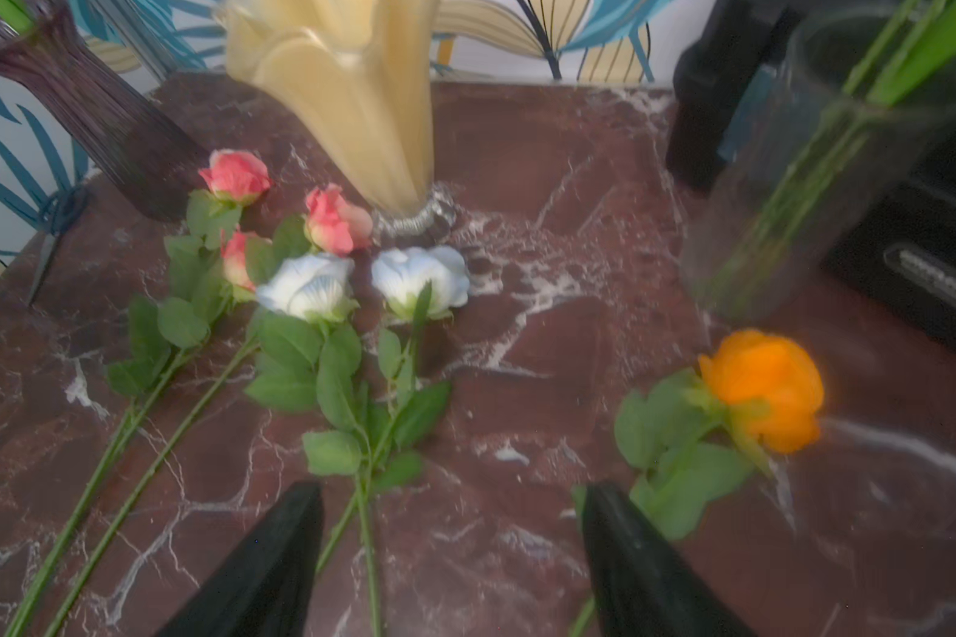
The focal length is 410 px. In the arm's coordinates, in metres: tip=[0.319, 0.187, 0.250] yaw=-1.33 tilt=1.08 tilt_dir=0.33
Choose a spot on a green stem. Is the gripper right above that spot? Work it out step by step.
Green stem: pixel (76, 587)
Where the gripper would land: (505, 549)
Gap right in the image ≈ -0.334 m
Gap up in the image ≈ -0.023 m
Image right, in the arm's axes = (cos(yaw), sin(yaw)) = (cos(-1.33), sin(-1.33)) = (0.238, -0.971)
Image up, in the arm's axes = (-sin(yaw), cos(yaw)) = (0.971, 0.238)
Move = gap right × image right + gap up × image up = -0.334 × (0.238, -0.971) + (-0.023) × (0.971, 0.238) = (-0.102, 0.319) m
New position = tip + move = (0.319, 0.187) + (-0.102, 0.319) = (0.217, 0.506) m
Length of the move = √((-0.102)² + 0.319²) = 0.335 m
Lined up (within 0.02 m)? 0.335 ≥ 0.02, so no
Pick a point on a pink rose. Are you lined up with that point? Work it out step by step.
Pink rose: pixel (339, 225)
Where the gripper would land: (505, 549)
Gap right in the image ≈ -0.139 m
Gap up in the image ≈ 0.246 m
Image right, in the arm's axes = (cos(yaw), sin(yaw)) = (cos(-1.33), sin(-1.33)) = (0.238, -0.971)
Image up, in the arm's axes = (-sin(yaw), cos(yaw)) = (0.971, 0.238)
Move = gap right × image right + gap up × image up = -0.139 × (0.238, -0.971) + 0.246 × (0.971, 0.238) = (0.206, 0.194) m
New position = tip + move = (0.319, 0.187) + (0.206, 0.194) = (0.525, 0.381) m
Length of the move = √(0.206² + 0.194²) = 0.283 m
Lined up (within 0.02 m)? 0.283 ≥ 0.02, so no
